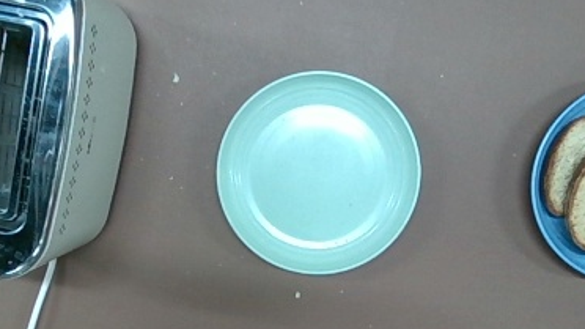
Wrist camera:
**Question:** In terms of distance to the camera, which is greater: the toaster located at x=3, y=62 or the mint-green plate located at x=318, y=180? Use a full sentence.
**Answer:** From the camera's viewpoint, the farther of the toaster located at x=3, y=62 and the mint-green plate located at x=318, y=180 is the mint-green plate.

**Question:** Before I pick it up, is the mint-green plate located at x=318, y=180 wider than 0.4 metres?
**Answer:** no

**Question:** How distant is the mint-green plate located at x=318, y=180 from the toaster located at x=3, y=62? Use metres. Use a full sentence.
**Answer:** The distance of the toaster located at x=3, y=62 from the mint-green plate located at x=318, y=180 is about 0.309 metres.

